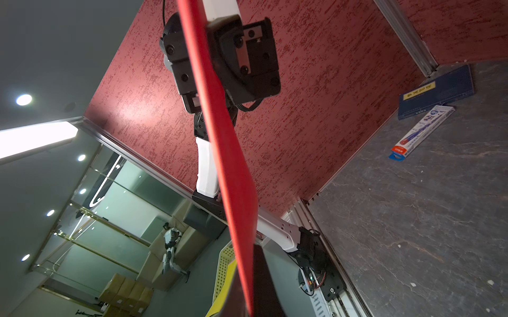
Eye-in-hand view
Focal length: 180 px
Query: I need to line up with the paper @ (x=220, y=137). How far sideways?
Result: Left: 0.012 metres
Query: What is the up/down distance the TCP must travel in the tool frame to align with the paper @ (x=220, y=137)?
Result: Up: 0.064 metres
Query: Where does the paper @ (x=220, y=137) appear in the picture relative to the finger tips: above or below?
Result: Above
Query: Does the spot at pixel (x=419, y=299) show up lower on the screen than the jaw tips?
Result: Yes
